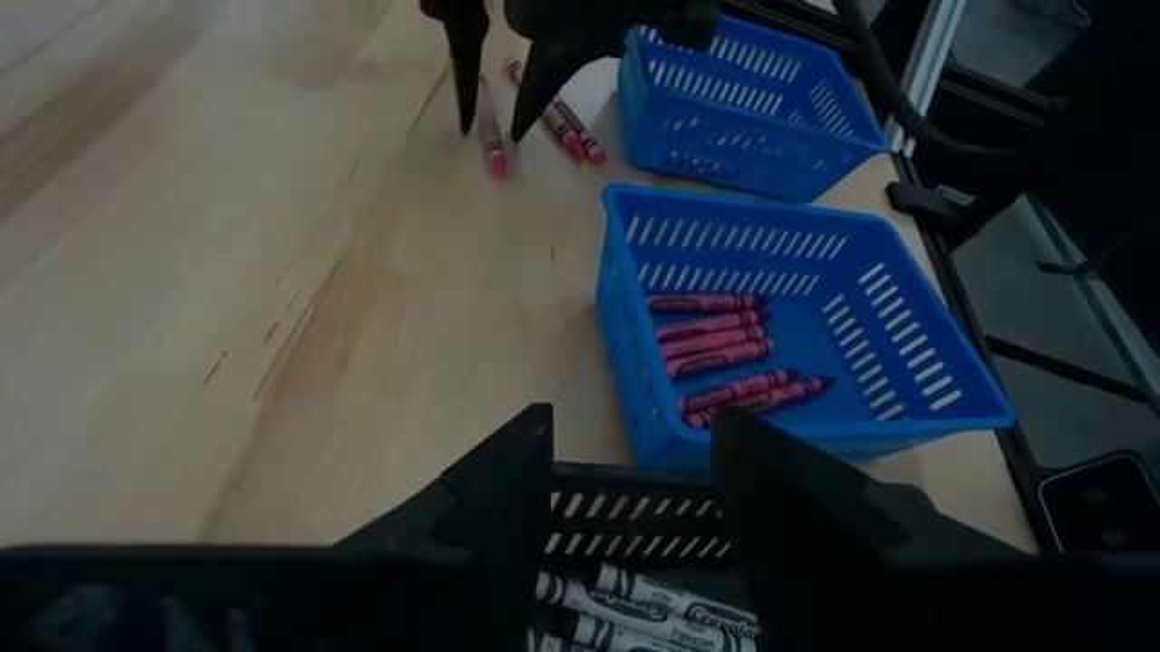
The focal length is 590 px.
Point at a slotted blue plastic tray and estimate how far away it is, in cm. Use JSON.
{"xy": [863, 328], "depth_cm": 29.0}
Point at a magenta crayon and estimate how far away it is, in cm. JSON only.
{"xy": [774, 379], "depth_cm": 27.0}
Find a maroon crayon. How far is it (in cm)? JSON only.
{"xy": [666, 305], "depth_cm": 27.7}
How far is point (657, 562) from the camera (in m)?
0.201
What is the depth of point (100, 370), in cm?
19.0
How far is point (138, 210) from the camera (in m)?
0.229
